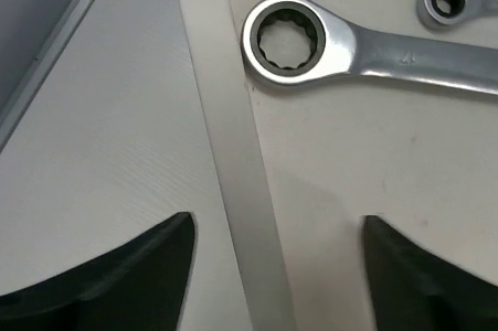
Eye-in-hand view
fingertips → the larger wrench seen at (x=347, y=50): 6.4 centimeters.
